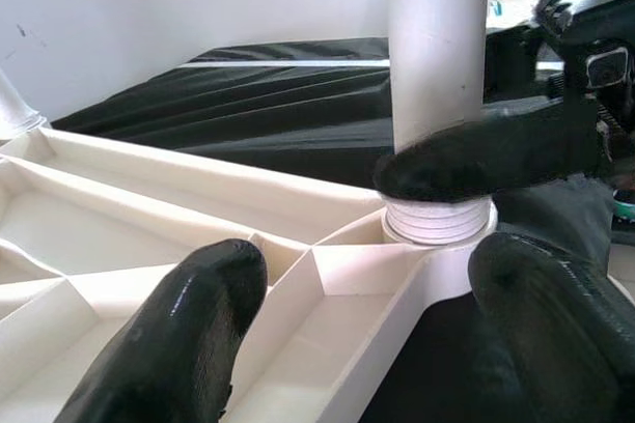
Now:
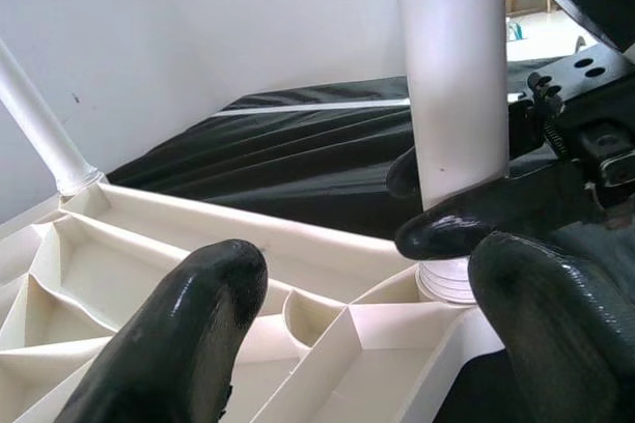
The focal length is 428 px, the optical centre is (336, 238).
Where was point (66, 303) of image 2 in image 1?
[2, 250]
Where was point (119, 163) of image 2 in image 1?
[73, 110]
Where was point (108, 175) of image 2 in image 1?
[60, 122]
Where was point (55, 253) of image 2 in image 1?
out of view
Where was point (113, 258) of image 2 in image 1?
[60, 205]
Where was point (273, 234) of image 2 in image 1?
[238, 183]
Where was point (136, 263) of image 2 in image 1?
[85, 211]
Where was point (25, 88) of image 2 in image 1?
out of view
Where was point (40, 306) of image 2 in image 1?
out of view
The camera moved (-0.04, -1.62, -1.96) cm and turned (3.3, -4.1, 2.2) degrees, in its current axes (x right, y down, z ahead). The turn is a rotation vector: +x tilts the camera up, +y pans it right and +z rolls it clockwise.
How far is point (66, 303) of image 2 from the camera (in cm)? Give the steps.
In image 1: (2, 250)
Lens distortion: small
With the camera's turn undone = (2, 250) rotated by (-3.3, 4.1, -2.2) degrees = (49, 285)
Disparity in y = 285 − 303 = -18 px
Pixels from centre = 285 − 238 = 47 px
Depth = (focal length × move down − pixels from centre × move ahead) ÷ disparity = (428 × (-1.62) − 47 × (-1.96)) ÷ (-18) = (-693.36 − (-92.12)) ÷ (-18) = -601.24 ÷ (-18) = 33.4 cm
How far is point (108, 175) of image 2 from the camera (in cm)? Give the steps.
In image 1: (60, 122)
Lens distortion: small
With the camera's turn undone = (60, 122) rotated by (-3.3, 4.1, -2.2) degrees = (101, 162)
Disparity in y = 162 − 175 = -13 px
Pixels from centre = 162 − 238 = -76 px
Depth = (focal length × move down − pixels from centre × move ahead) ÷ disparity = (428 × (-1.62) − (-76) × (-1.96)) ÷ (-13) = (-693.36 − 148.96) ÷ (-13) = -842.32 ÷ (-13) = 64.8 cm
